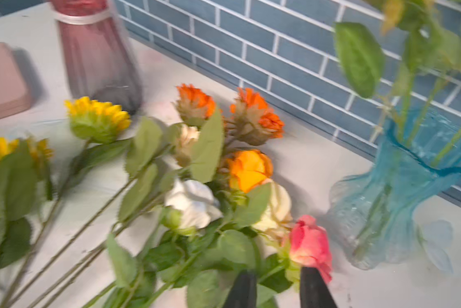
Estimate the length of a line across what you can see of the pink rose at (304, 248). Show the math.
Actual size ~ 4.6 cm
Endpoints: (289, 249), (328, 248)
Apparent size = sqrt((328 - 289)**2 + (249 - 248)**2) = 39 px
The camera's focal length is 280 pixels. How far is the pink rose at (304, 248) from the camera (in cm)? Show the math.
Depth = focal length * actual size / apparent size = 280 * 4.6 / 39 = 33.0 cm
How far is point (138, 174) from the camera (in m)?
0.38
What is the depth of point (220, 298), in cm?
29.0
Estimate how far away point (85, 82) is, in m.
0.40
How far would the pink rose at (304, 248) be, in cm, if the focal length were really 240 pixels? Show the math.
Depth = focal length * actual size / apparent size = 240 * 4.6 / 39 = 28.3 cm
